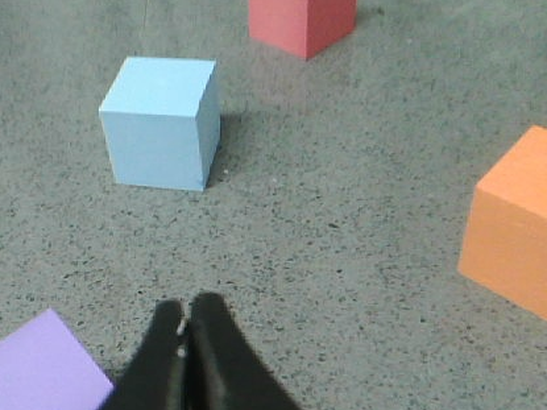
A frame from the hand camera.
(1) If you rotated this photo by 180 degrees, would the pebbly-textured sky-blue foam cube at (x=160, y=111) be the higher of the two, compared with the orange cube at (x=538, y=224)?
Solution: No
(2) When the pebbly-textured sky-blue foam cube at (x=160, y=111) is pulled away from the orange cube at (x=538, y=224), which side of the pebbly-textured sky-blue foam cube at (x=160, y=111) goes last, left or right?
Solution: Right
(3) On a mirror-reversed display of this view, which side of the orange cube at (x=538, y=224) would the pebbly-textured sky-blue foam cube at (x=160, y=111) show up on, left or right?
Solution: Right
(4) Which of the orange cube at (x=538, y=224) or the pebbly-textured sky-blue foam cube at (x=160, y=111) sits with a smaller gap to the image's lower border?
Solution: The orange cube
